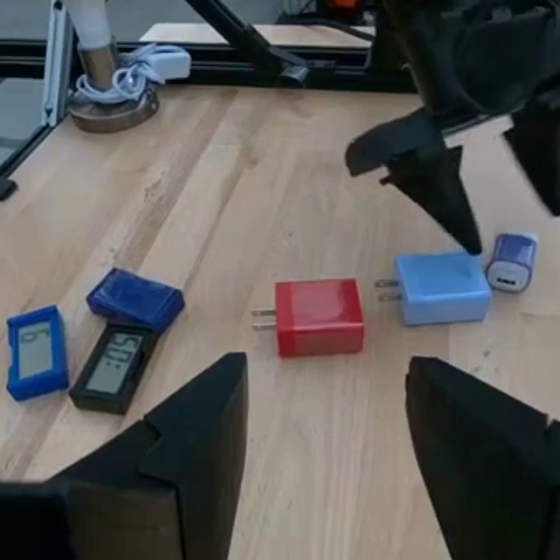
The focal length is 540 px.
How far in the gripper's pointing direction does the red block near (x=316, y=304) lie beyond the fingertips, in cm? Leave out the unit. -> 22.3
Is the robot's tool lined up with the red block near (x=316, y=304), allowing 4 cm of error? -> no
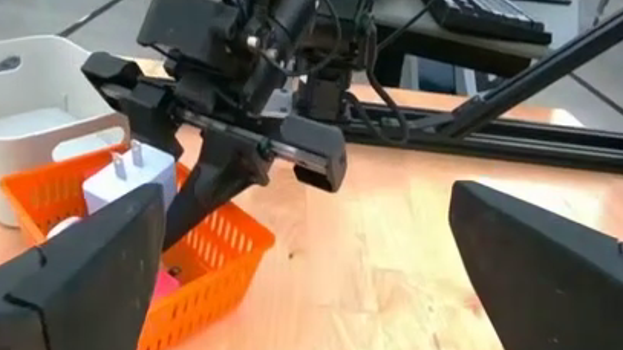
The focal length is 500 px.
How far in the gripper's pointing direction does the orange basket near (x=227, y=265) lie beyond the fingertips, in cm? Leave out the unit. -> 13.6
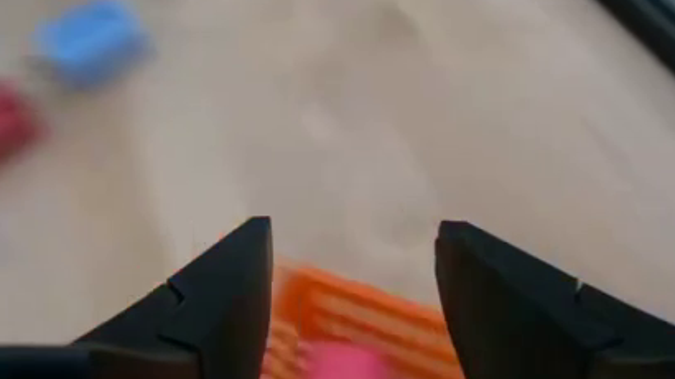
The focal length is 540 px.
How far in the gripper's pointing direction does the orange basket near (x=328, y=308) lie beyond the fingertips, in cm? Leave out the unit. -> 8.4
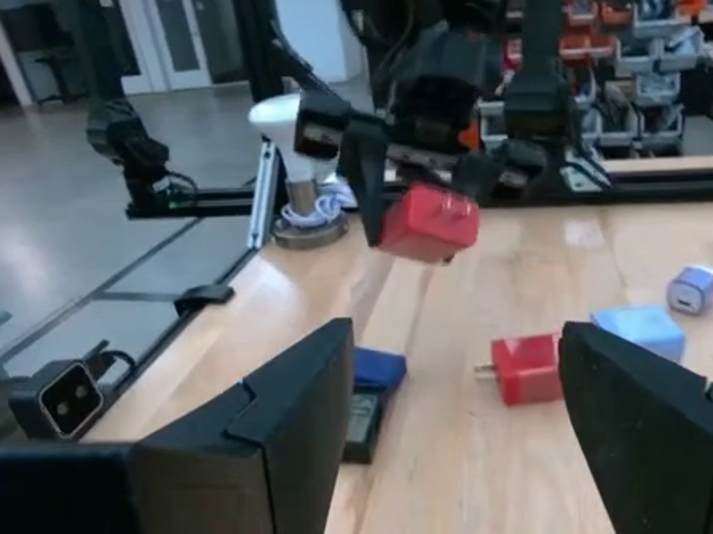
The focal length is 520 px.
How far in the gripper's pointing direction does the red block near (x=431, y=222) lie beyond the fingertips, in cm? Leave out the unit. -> 19.3
